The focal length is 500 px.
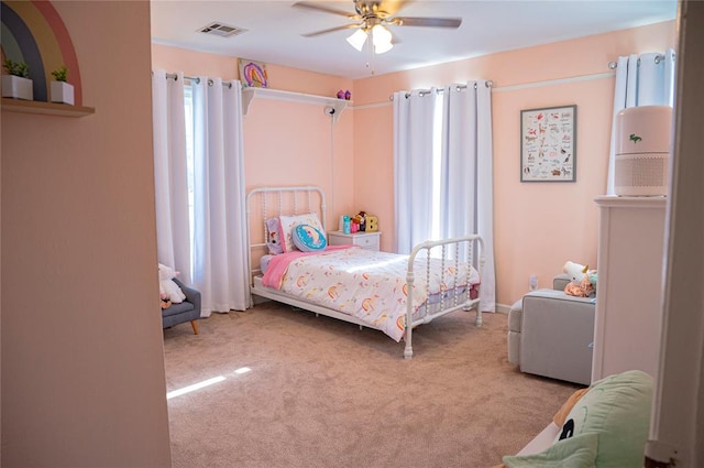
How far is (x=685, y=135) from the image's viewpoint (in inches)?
19.4

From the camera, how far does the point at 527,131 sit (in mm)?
4609

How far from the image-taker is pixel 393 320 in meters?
3.65

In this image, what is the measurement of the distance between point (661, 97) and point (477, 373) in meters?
2.54

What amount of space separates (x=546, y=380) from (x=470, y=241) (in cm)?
167

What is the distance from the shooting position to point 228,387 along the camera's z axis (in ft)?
10.4

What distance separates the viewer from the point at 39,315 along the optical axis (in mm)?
1210

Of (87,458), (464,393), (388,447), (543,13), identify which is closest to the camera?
(87,458)

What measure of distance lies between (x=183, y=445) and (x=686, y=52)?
103 inches

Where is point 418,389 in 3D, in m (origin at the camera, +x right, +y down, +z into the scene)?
(0.42, 0.98, 3.13)

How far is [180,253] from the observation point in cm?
460

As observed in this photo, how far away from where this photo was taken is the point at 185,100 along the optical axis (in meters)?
4.69

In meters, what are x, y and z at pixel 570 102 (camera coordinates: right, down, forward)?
(1.92, -1.15, 4.36)

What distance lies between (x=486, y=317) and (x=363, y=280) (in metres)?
1.47

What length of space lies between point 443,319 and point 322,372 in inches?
64.3

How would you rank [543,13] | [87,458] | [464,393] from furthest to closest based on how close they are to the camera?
1. [543,13]
2. [464,393]
3. [87,458]

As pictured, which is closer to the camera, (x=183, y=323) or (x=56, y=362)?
(x=56, y=362)

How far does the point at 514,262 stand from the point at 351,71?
273 centimetres

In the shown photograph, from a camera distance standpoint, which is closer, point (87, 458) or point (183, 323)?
point (87, 458)

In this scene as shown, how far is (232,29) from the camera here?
4012 millimetres

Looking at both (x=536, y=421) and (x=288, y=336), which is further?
(x=288, y=336)

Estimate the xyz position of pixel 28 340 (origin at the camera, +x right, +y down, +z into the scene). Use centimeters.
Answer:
(-78, 26, 119)

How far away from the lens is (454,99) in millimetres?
4977
